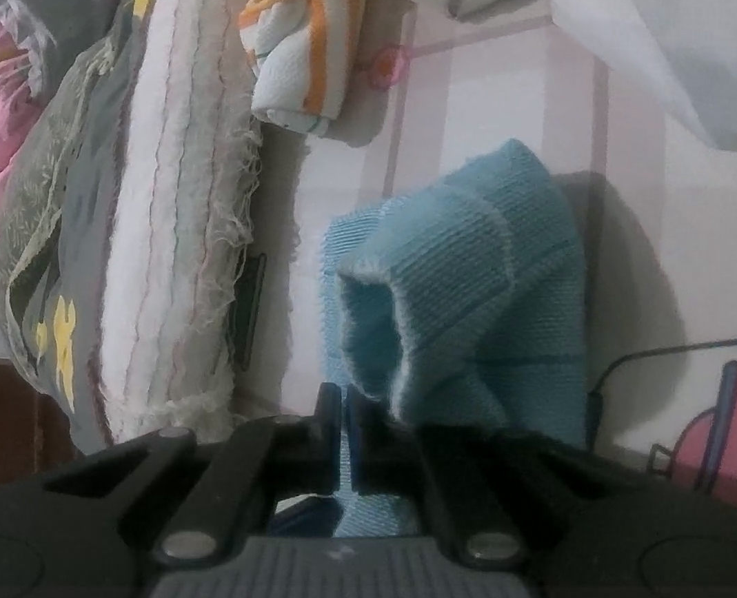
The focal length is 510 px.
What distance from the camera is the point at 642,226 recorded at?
0.114 m

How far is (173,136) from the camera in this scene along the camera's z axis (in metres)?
0.206

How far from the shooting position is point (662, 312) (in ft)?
0.355

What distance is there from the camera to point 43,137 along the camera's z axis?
54.7cm

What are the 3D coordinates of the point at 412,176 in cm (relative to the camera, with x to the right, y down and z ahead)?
(1.5, -4.2, 17.2)

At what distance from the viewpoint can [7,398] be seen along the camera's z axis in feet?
7.032

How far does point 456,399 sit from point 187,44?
0.199m

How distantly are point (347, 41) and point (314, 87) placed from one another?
0.081 feet

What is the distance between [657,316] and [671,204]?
0.089 ft

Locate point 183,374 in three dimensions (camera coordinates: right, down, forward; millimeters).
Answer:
(-74, 31, 198)

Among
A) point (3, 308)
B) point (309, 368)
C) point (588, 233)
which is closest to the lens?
point (588, 233)

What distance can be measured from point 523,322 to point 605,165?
55 mm

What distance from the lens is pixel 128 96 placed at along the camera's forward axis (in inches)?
9.12

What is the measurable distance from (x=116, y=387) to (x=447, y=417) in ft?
0.570

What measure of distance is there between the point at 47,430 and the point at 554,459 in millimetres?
2892

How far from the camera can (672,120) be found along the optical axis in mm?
108

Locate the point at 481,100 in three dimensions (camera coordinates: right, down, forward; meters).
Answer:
(0.037, -0.063, 0.154)

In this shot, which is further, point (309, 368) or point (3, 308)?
point (3, 308)

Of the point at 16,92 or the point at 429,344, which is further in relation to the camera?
the point at 16,92

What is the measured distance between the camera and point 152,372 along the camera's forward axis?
0.650 feet

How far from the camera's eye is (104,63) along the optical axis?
436 millimetres

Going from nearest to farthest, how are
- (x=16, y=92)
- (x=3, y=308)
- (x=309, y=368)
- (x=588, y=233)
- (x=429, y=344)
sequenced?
(x=429, y=344), (x=588, y=233), (x=309, y=368), (x=3, y=308), (x=16, y=92)
